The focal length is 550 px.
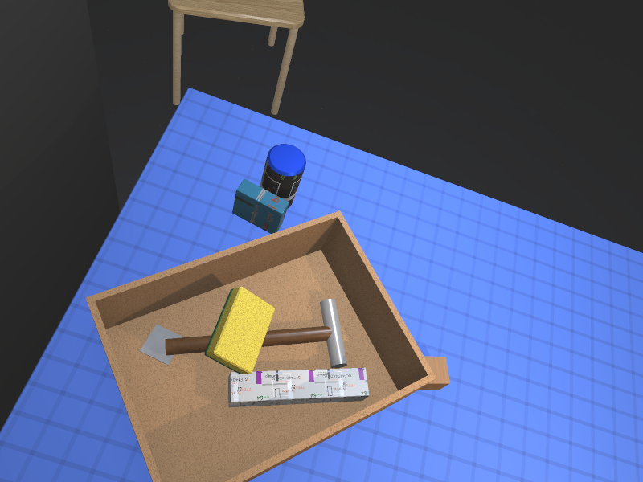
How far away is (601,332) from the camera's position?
1.052m

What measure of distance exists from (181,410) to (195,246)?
0.894 feet

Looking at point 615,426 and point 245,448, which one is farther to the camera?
point 615,426

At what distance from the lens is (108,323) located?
82.2 cm

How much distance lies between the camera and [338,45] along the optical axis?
97.77 inches

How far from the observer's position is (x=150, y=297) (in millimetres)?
814

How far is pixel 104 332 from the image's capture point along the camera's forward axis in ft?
2.361

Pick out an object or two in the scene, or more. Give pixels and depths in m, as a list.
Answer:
- sponge (240,331): 0.797 m
- can (284,171): 0.905 m
- tile (158,344): 0.843 m
- hammer (282,337): 0.869 m

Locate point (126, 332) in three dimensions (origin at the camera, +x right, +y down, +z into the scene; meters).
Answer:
(-0.297, 0.139, 0.842)

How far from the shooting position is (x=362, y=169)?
110.2cm

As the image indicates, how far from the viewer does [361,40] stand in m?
2.534

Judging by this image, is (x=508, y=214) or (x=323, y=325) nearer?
(x=323, y=325)

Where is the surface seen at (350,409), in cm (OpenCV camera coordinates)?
(4.5, 26.4, 86.7)

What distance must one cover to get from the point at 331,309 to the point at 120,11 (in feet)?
6.305

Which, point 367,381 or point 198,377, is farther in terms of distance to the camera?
point 367,381

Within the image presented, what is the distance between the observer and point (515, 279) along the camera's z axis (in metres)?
1.063

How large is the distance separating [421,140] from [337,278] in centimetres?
149.6

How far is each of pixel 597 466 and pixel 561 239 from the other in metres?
0.437
